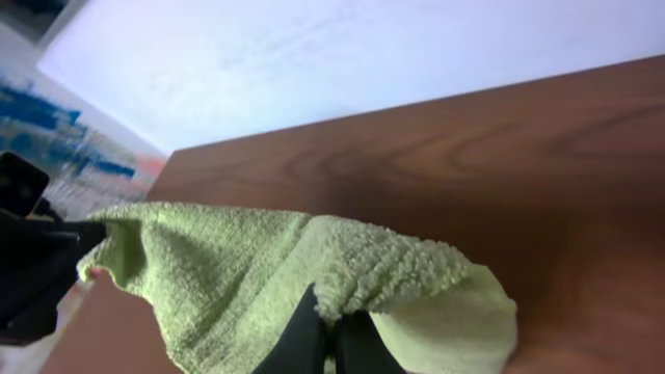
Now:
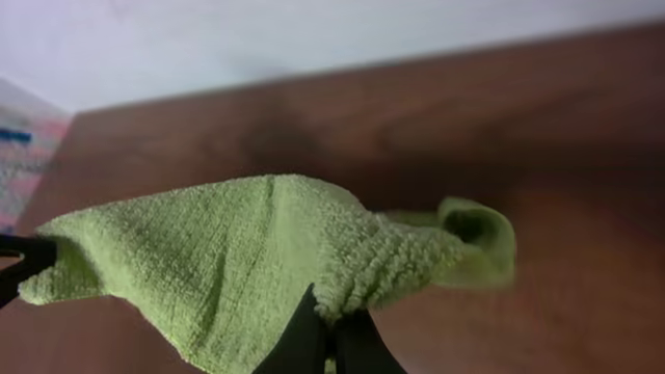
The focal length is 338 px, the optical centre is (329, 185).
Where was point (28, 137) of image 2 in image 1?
[132, 173]
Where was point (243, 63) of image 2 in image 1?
[323, 103]
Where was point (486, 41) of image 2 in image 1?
[547, 73]
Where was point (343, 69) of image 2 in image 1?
[412, 104]
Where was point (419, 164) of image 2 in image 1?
[487, 179]
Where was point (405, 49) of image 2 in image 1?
[470, 84]
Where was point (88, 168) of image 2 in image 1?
[182, 195]
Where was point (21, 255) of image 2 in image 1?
moved
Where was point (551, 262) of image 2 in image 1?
[627, 260]
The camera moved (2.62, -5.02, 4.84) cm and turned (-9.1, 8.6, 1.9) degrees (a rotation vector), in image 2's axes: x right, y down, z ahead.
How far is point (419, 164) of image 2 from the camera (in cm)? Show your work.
Match in image 1: (487, 179)
Lens distortion: small
Without the rotation = (487, 179) rotated by (9.1, -8.6, -1.9) degrees = (430, 122)
Shift in y = 122 - 164 = -42 px
Pixels from centre = 122 - 185 = -63 px
Depth = (focal length × move down - pixels from centre × move ahead) / shift = (338 × (-5.02) - (-63) × 4.84) / (-42) = (-1696.76 - (-304.92)) / (-42) = -1391.84 / (-42) = 33.1 cm
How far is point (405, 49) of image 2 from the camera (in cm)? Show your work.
Match in image 1: (470, 84)
Lens distortion: small
Without the rotation = (470, 84) rotated by (9.1, -8.6, -1.9) degrees = (416, 25)
Shift in y = 25 - 49 = -24 px
Pixels from centre = 25 - 185 = -160 px
Depth = (focal length × move down - pixels from centre × move ahead) / shift = (338 × (-5.02) - (-160) × 4.84) / (-24) = (-1696.76 - (-774.4)) / (-24) = -922.36 / (-24) = 38.4 cm
